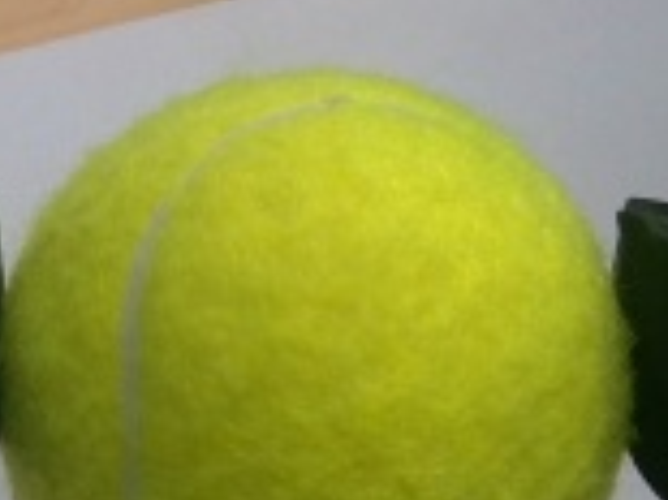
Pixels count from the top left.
For the log: distance between the point at column 420, row 334 and the ball @ column 312, row 381 in mm? Reply in plain English. Answer: About 10 mm, straight-line.
Nearer to camera: the point at column 540, row 247, or the point at column 661, row 161? Reply in plain English. Answer: The point at column 540, row 247 is closer.
depth from camera for the point at column 661, row 32
I need it in mm. Reply in plain English. Answer: About 536 mm from the camera.
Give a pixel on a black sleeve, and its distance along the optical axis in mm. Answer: I can't answer that: there isn't a black sleeve in the photo.
